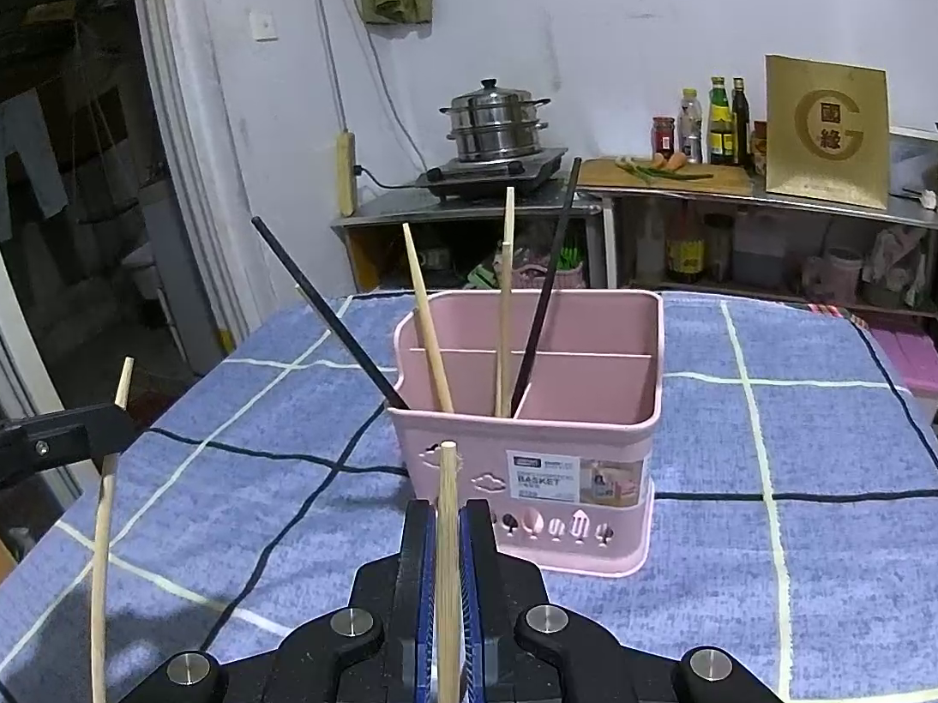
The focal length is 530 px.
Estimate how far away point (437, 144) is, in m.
1.68
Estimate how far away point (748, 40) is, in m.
1.06
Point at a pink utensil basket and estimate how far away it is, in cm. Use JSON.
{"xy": [532, 487], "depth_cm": 27.8}
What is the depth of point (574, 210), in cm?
111.9
